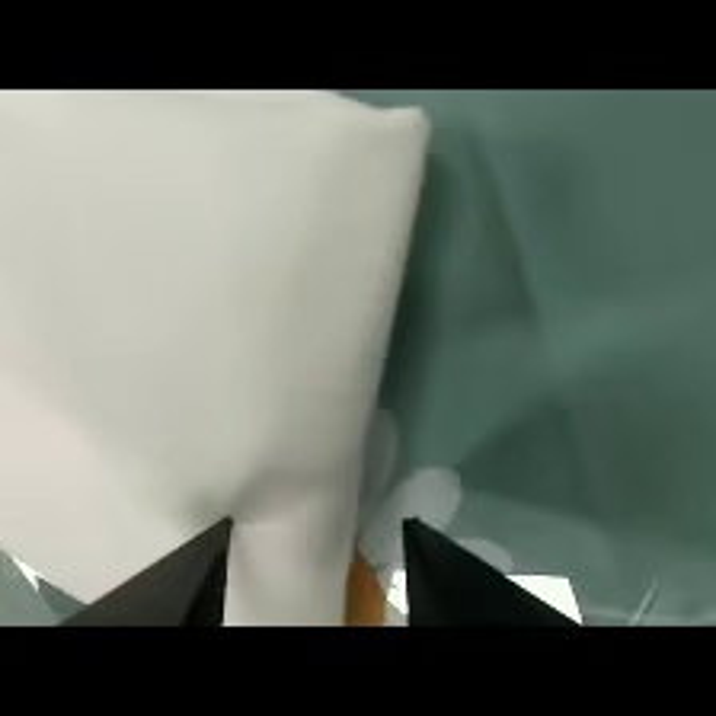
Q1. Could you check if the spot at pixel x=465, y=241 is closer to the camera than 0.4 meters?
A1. yes

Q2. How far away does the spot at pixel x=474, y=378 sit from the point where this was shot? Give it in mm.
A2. Roughly 195 millimeters from the viewpoint.

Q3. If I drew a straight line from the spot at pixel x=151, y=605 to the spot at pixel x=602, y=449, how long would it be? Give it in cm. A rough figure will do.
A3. About 11 centimeters, straight-line.

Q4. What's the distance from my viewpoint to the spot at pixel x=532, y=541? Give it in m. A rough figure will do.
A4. I'd say 0.20 meters.

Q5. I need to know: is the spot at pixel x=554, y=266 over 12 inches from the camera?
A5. no

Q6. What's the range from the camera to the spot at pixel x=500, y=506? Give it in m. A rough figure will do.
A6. 0.20 meters.

